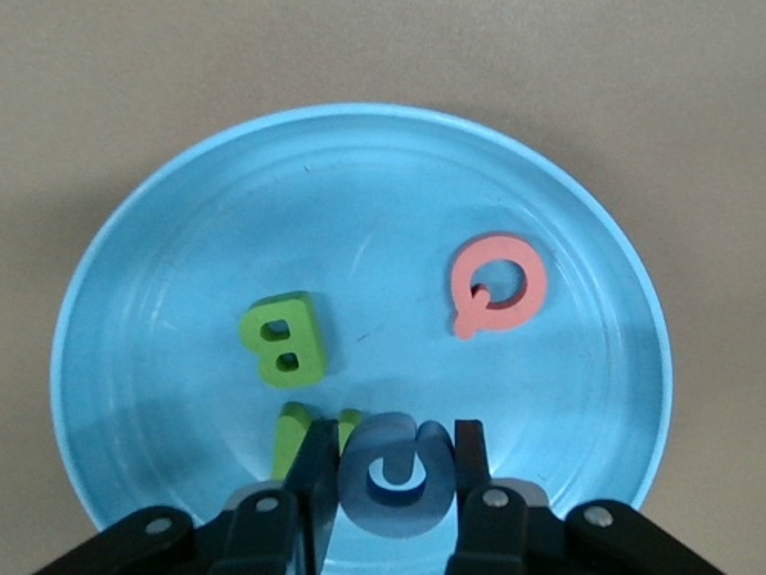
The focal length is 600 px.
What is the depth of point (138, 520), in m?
0.108
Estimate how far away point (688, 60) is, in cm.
19.1
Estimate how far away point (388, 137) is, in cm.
18.1
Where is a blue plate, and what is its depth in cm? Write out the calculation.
Position in the image: (350, 204)
Edges: (60, 320), (657, 304)
Span in the image = sqrt((657 - 60)^2 + (320 - 304)^2) = 597 px
Actual span: about 18.2 cm
Distance from the camera = focal length * actual span / span in the image = 600 * 18.2 / 597 = 18.3 cm
